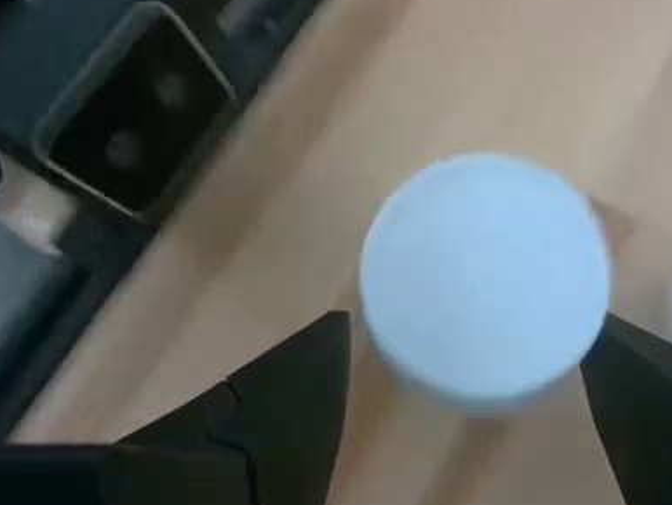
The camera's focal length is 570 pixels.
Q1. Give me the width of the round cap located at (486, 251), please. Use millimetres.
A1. 38 millimetres

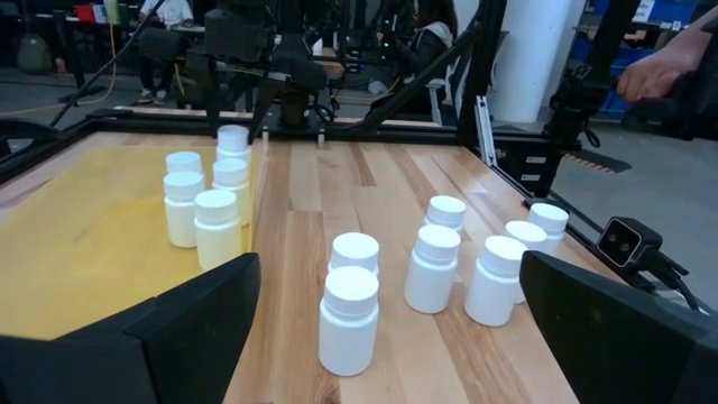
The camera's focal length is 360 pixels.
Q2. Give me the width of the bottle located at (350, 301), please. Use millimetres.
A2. 38 millimetres

